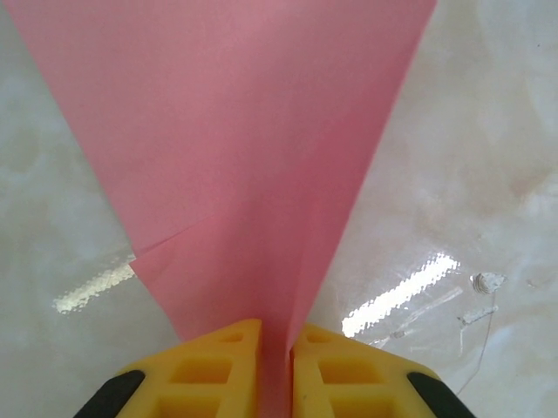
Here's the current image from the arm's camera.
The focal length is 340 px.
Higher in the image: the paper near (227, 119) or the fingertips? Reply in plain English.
In the image, the paper near (227, 119) appears higher than the fingertips.
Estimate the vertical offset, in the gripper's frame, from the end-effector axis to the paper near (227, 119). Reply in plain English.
The up/down offset of the paper near (227, 119) from the tool axis, in the end effector's frame, is 5.4cm up.
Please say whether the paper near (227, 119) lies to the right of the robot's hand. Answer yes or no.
no
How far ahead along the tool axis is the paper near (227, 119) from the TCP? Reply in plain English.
In the pointing direction, the distance still to close between the jaws and the paper near (227, 119) is 2.5cm.
